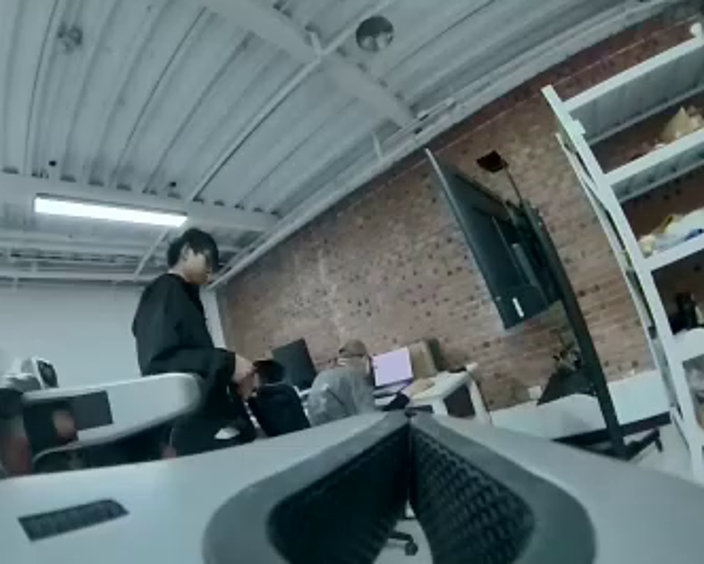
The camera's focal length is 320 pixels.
[request] What's the camera's distance to the brick wall located at column 363, row 274?
[reply] approx. 9.3 feet
[request] distance from camera to the spot at column 219, row 503?
[reply] approx. 0.2 feet
[request] Which is closer to where the photo was taken from, the spot at column 333, row 9 or the spot at column 637, row 456?
[reply] the spot at column 637, row 456
